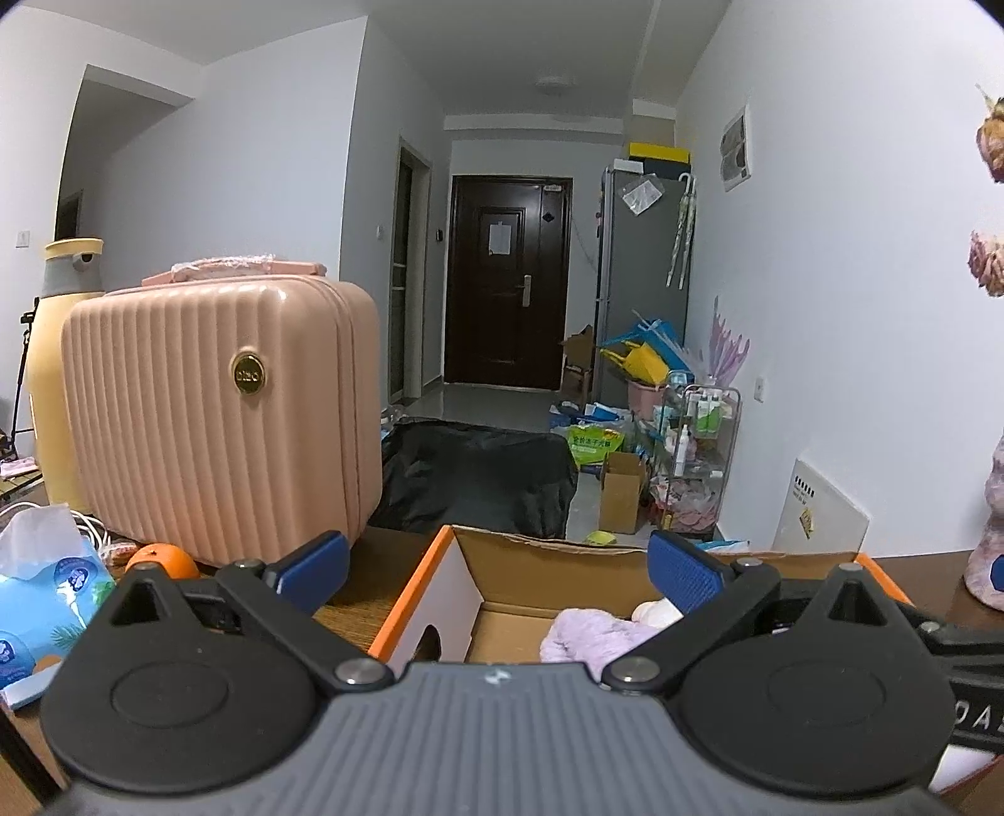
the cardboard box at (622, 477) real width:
169 millimeters
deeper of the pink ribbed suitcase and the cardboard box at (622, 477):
the cardboard box
